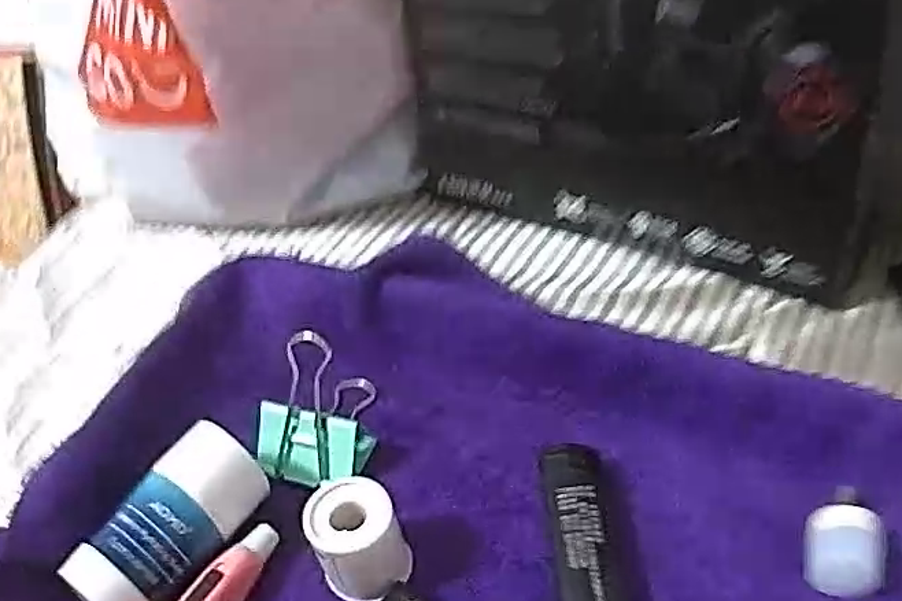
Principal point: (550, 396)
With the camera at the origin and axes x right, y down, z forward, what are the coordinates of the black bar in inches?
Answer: (0.2, 1.8, 10.2)
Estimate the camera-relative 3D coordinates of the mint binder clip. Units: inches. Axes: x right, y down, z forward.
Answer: (-3.5, 0.3, 11.4)
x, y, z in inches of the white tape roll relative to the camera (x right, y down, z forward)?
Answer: (-2.5, 1.5, 9.6)
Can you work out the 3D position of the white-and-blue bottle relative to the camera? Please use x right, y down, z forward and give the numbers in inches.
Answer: (-5.1, 1.5, 9.7)
